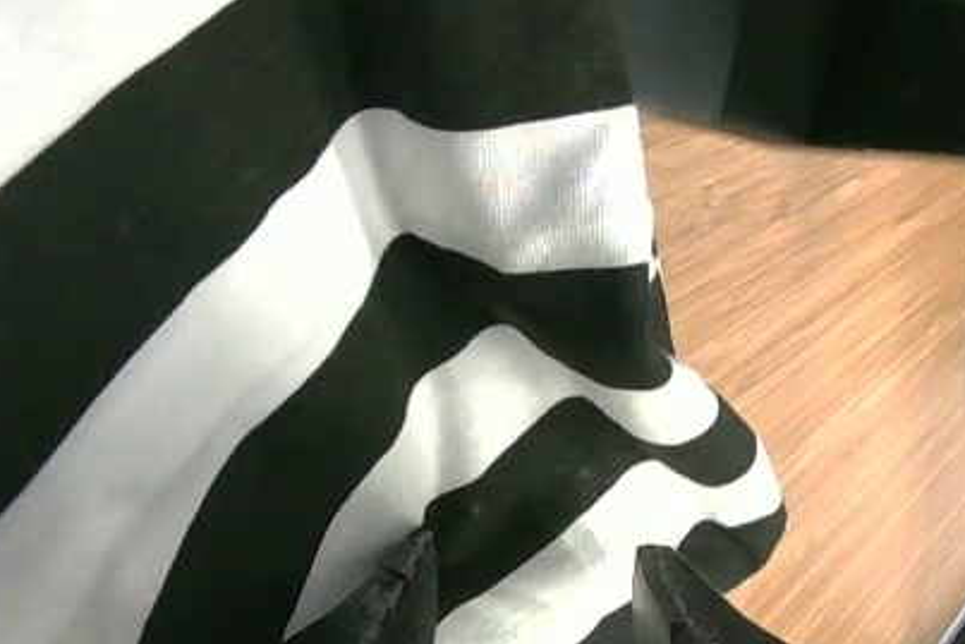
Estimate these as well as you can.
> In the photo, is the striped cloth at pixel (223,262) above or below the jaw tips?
Above
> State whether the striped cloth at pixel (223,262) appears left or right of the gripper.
Left
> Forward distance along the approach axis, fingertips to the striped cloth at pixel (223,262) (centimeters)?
0.8 centimeters
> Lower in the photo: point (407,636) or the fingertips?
Point (407,636)
